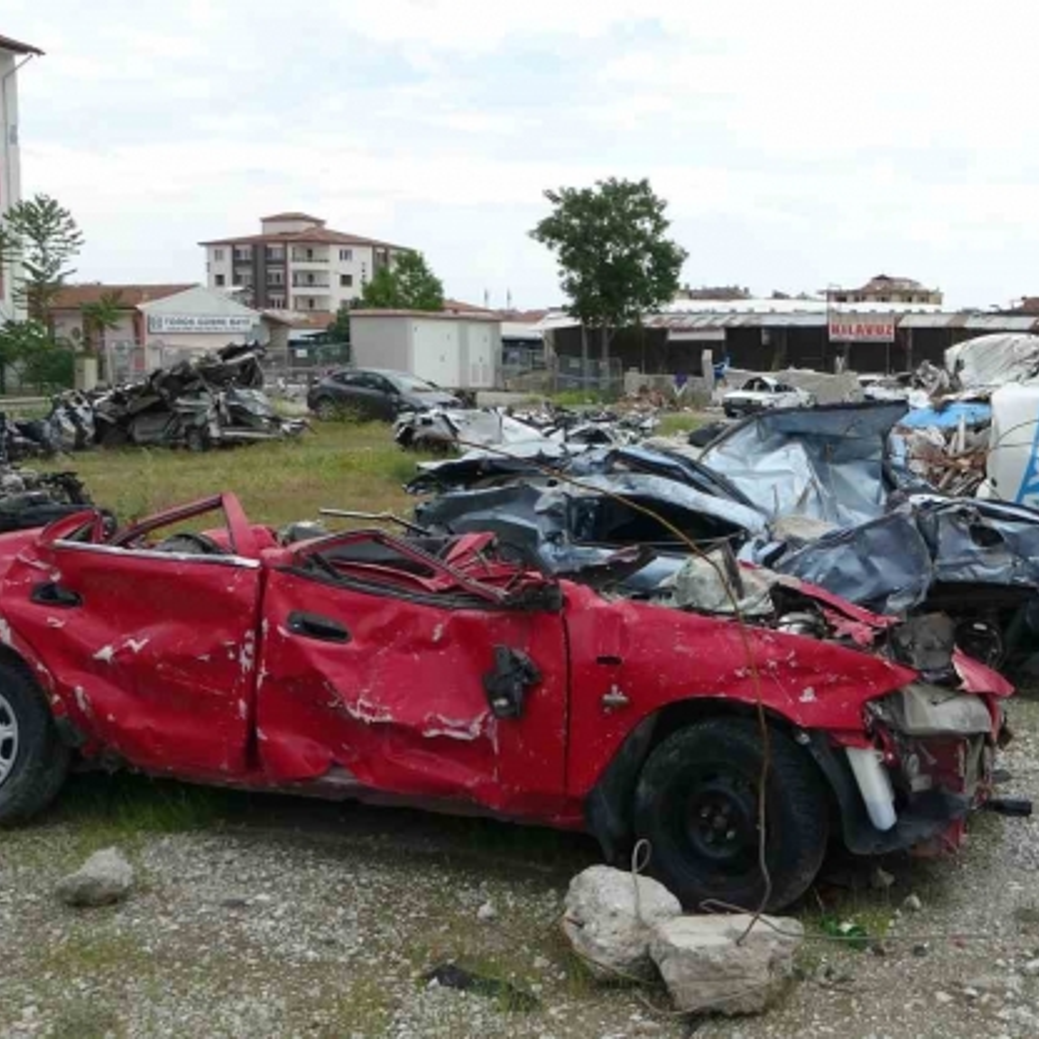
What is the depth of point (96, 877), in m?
4.55
